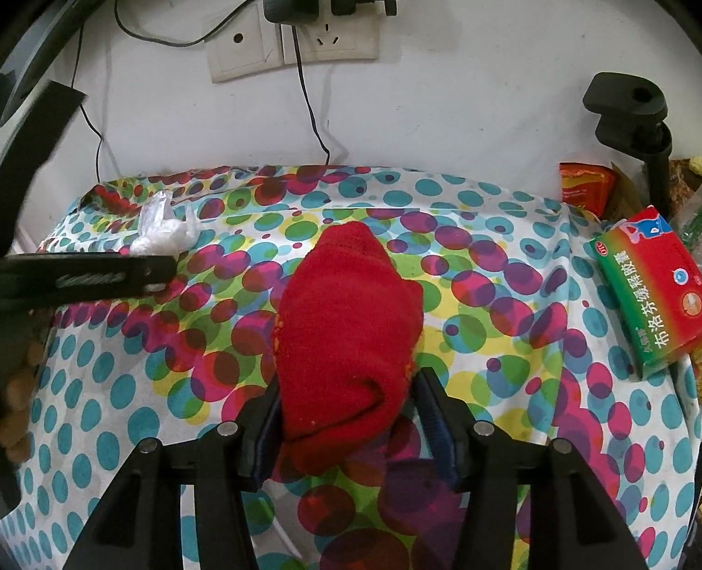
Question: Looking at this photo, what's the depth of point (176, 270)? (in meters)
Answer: 0.173 meters

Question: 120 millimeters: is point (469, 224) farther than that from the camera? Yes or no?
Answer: yes

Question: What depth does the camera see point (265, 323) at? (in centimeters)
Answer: 15.3 centimeters

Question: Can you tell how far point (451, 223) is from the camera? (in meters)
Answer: 0.203 meters

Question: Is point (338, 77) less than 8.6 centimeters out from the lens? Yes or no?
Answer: no

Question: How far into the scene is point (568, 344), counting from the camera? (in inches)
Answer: 5.0 inches

